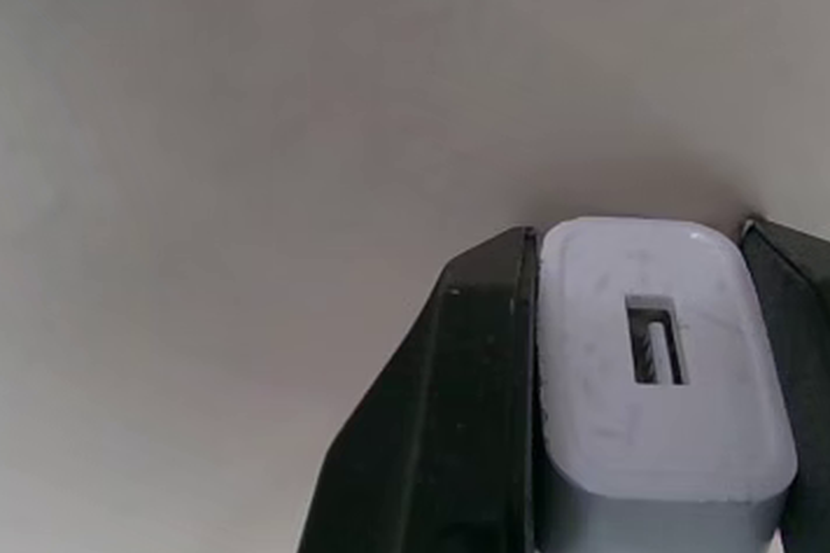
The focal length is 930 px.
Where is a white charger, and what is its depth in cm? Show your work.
Pixel: (660, 400)
Endpoints: (547, 480), (792, 482)
Apparent size = √((792 - 547)² + (482 - 480)²) = 245 px
True size ≈ 2.0 cm
Depth = focal length · true size / apparent size = 930 · 2.0 / 245 = 7.6 cm
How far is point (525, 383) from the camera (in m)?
0.070
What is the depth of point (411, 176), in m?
0.097
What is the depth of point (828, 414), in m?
0.071
